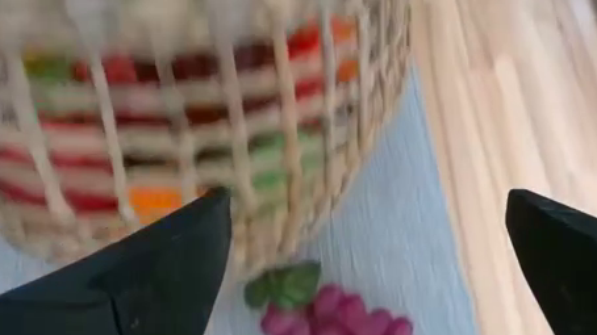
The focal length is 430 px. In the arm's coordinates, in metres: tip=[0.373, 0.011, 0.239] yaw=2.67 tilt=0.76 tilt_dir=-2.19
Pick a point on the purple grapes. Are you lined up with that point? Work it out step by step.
Purple grapes: pixel (333, 319)
Spot straight below the gripper: (312, 269)
Error right in the picture: about 0.014 m
Error up in the picture: about -0.032 m
Picture right, in the arm's axes = (cos(yaw), sin(yaw)) = (cos(2.67), sin(2.67)) = (-0.891, 0.454)
Picture up, in the arm's axes = (-sin(yaw), cos(yaw)) = (-0.454, -0.891)
Move = error right * picture right + error up * picture up = 0.014 * (-0.891, 0.454) + (-0.032) * (-0.454, -0.891) = (0.002, 0.035) m
New position = tip + move = (0.373, 0.011) + (0.002, 0.035) = (0.375, 0.046) m
Length of the move = sqrt(0.002^2 + 0.035^2) = 0.035 m
Lined up (within 0.02 m)? 0.035 >= 0.02, so no
